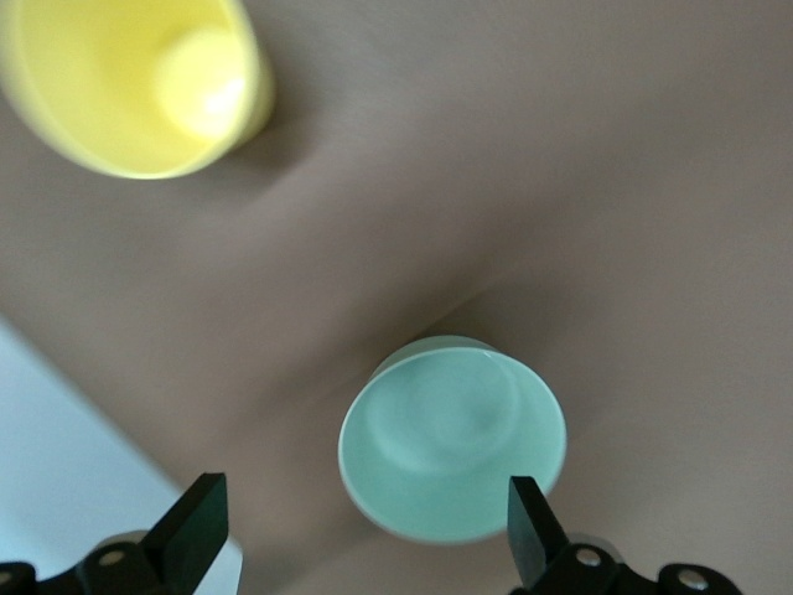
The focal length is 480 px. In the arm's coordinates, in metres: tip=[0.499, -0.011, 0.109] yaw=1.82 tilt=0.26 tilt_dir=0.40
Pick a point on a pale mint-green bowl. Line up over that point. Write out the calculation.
Pale mint-green bowl: at (452, 418)
Spot straight below the gripper: (373, 344)
Gap right in the picture ≈ 0.046 m
Gap up in the picture ≈ -0.051 m
Picture right, in the arm's axes = (cos(yaw), sin(yaw)) = (cos(1.82), sin(1.82)) = (-0.247, 0.969)
Picture up, in the arm's axes = (-sin(yaw), cos(yaw)) = (-0.969, -0.247)
Move = gap right * picture right + gap up * picture up = 0.046 * (-0.247, 0.969) + (-0.051) * (-0.969, -0.247) = (0.038, 0.057) m
Target = tip + move = (0.499, -0.011) + (0.038, 0.057) = (0.537, 0.046) m
Distance to move = sqrt(0.038^2 + 0.057^2) = 0.069 m
Lined up before the move (within 0.02 m)? 0.069 >= 0.02, so no
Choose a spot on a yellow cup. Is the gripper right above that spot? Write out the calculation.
Yellow cup: at (136, 87)
Spot straight below the gripper: (373, 344)
Gap right in the picture ≈ -0.102 m
Gap up in the picture ≈ 0.135 m
Picture right, in the arm's axes = (cos(yaw), sin(yaw)) = (cos(1.82), sin(1.82)) = (-0.247, 0.969)
Picture up, in the arm's axes = (-sin(yaw), cos(yaw)) = (-0.969, -0.247)
Move = gap right * picture right + gap up * picture up = -0.102 * (-0.247, 0.969) + 0.135 * (-0.969, -0.247) = (-0.106, -0.132) m
Target = tip + move = (0.499, -0.011) + (-0.106, -0.132) = (0.393, -0.143) m
Distance to move = sqrt((-0.106)^2 + (-0.132)^2) = 0.169 m
Lined up (within 0.02 m)? 0.169 >= 0.02, so no
